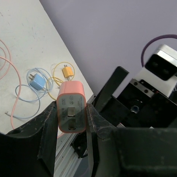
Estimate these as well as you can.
How far does the camera sit from the pink plug at (70, 107)? Tell me briefly.
Answer:
The pink plug at (70, 107) sits about 5.2 inches away.
